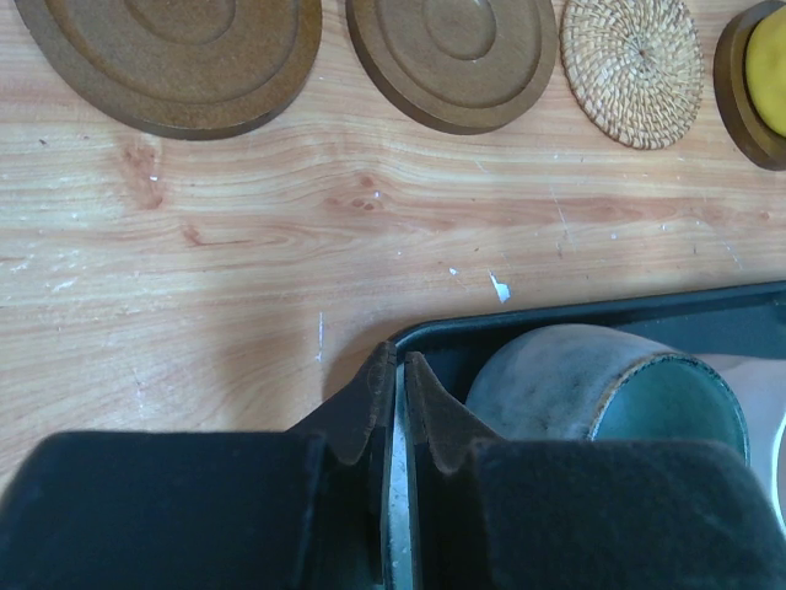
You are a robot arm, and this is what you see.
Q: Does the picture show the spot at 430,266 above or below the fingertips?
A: above
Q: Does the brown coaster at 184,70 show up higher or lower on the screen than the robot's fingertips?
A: higher
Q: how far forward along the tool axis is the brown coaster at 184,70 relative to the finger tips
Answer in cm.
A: 10.2
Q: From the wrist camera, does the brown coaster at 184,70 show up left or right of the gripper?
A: left
